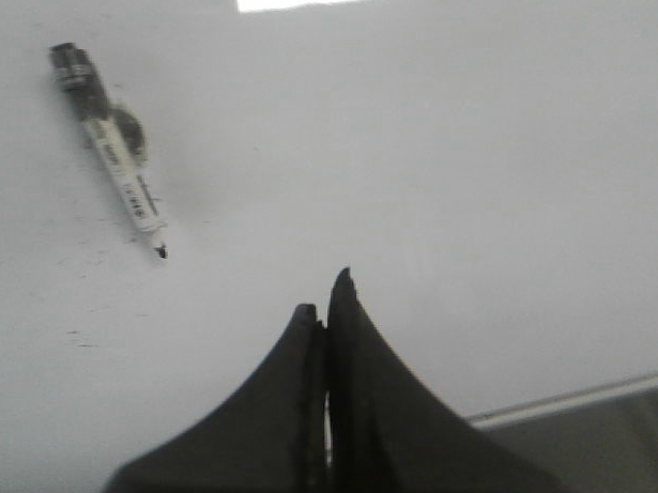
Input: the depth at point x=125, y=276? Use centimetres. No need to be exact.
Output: Around 36cm.
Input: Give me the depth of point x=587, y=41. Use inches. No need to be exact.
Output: It's 14in away.
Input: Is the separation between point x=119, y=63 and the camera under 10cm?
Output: no
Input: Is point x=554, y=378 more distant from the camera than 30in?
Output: no
